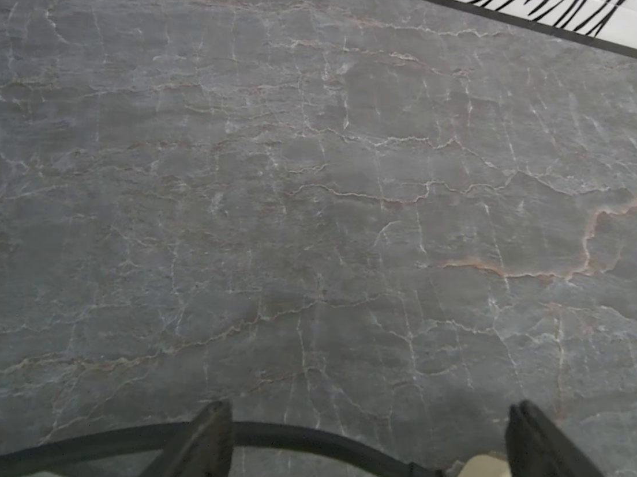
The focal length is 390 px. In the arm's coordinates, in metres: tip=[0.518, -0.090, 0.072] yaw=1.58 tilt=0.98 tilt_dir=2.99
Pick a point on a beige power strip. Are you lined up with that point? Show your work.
Beige power strip: pixel (486, 470)
Spot straight below the gripper: (336, 414)
Error right in the image: about 0.054 m
Error up in the image: about -0.017 m
Image right, in the arm's axes = (cos(yaw), sin(yaw)) = (cos(1.58), sin(1.58)) = (-0.009, 1.000)
Image up, in the arm's axes = (-sin(yaw), cos(yaw)) = (-1.000, -0.009)
Move = error right * image right + error up * image up = 0.054 * (-0.009, 1.000) + (-0.017) * (-1.000, -0.009) = (0.017, 0.054) m
Goal = tip + move = (0.518, -0.090) + (0.017, 0.054) = (0.535, -0.036) m
Length of the move = sqrt(0.017^2 + 0.054^2) = 0.057 m
Lined up (within 0.02 m)? 0.057 >= 0.02, so no
